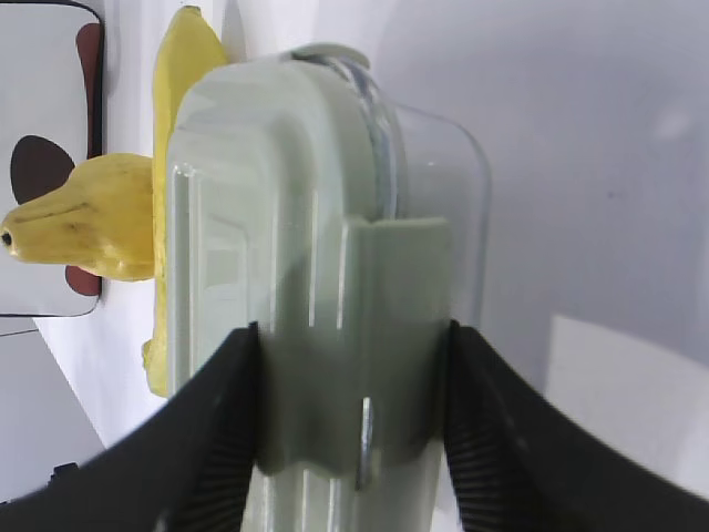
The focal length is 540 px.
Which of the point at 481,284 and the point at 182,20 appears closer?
the point at 481,284

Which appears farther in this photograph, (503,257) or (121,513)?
(503,257)

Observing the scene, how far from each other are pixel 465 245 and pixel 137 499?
0.11 metres

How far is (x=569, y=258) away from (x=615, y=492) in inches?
3.01

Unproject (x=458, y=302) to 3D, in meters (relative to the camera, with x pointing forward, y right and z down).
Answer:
(0.156, 0.029, 0.016)

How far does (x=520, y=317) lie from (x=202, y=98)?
9.9 cm

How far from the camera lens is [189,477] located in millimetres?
66

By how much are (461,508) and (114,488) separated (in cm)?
6.4

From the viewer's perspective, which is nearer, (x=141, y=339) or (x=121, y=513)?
(x=121, y=513)

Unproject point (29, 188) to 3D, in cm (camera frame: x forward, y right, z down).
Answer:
(38.4, -23.0, -4.0)

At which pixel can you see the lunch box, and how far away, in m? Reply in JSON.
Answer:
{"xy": [332, 331], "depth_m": 0.098}

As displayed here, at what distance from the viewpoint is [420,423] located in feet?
0.34

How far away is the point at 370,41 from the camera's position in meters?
0.18

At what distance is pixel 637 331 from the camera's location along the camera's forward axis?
12.0cm

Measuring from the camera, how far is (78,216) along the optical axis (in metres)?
0.26

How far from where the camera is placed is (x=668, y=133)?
0.11 meters

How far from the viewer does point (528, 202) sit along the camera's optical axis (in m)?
0.14

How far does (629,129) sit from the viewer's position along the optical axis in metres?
0.12
